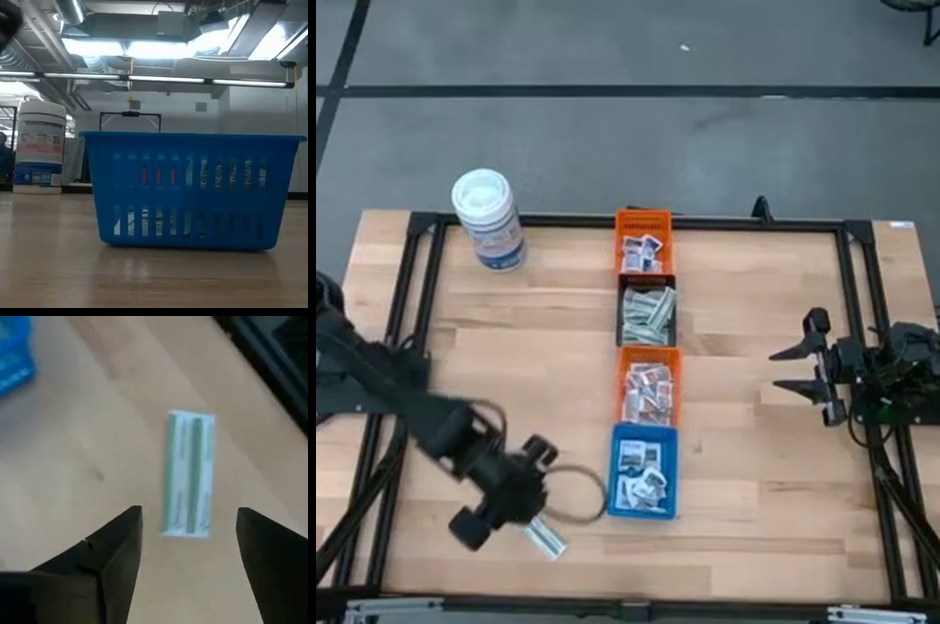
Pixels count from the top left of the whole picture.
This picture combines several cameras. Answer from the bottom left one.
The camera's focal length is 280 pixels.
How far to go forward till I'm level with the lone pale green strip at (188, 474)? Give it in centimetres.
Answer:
about 10.9 cm
